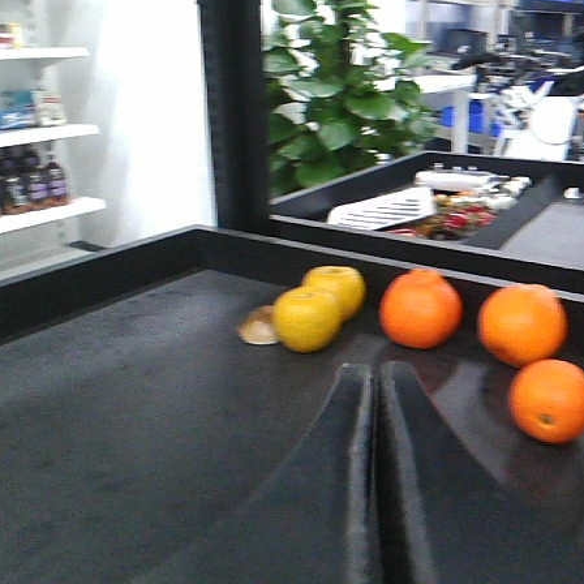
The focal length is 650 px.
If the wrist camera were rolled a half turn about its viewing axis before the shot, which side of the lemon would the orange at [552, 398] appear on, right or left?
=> Left.
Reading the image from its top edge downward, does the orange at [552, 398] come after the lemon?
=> Yes.
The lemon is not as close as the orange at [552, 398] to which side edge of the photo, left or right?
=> Right.
